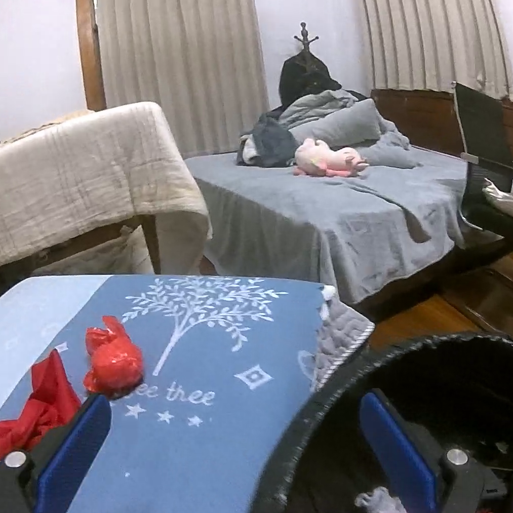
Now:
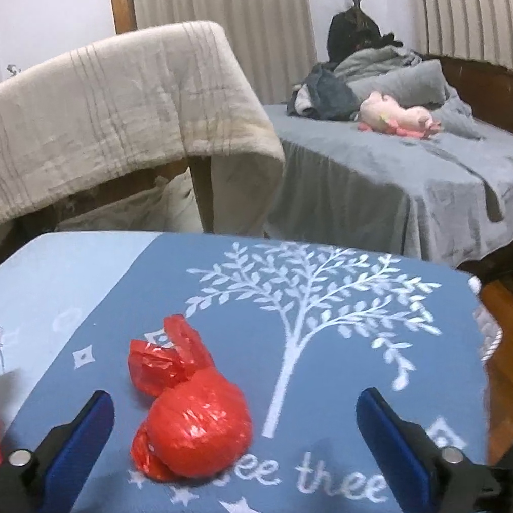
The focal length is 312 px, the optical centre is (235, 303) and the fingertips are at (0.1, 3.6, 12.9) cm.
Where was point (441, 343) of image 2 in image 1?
[272, 326]
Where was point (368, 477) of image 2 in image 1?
[204, 392]
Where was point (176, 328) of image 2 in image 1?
[109, 320]
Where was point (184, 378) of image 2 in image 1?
[110, 341]
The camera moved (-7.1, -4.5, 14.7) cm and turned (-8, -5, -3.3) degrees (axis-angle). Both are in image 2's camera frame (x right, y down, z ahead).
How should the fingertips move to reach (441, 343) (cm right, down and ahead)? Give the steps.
Same point in image 1: (272, 326)
Lens distortion: too large to triangulate
Depth by eye ≈ 17.6 cm
Right of the camera ≈ 13.9 cm
Down from the camera ≈ 2.7 cm
From the fingertips = (right, down, depth) - fingertips = (13.9, 2.7, 17.6) - (0.1, 3.6, 12.9) = (13.8, -0.9, 4.7) cm
Between the fingers? no
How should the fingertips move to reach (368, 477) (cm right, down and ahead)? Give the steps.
Same point in image 1: (204, 392)
Lens distortion: too large to triangulate
Depth by eye ≈ 12.4 cm
Right of the camera ≈ 6.5 cm
Down from the camera ≈ 8.5 cm
From the fingertips = (right, down, depth) - fingertips = (6.5, 8.5, 12.4) - (0.1, 3.6, 12.9) = (6.4, 4.9, -0.5) cm
Between the fingers? no
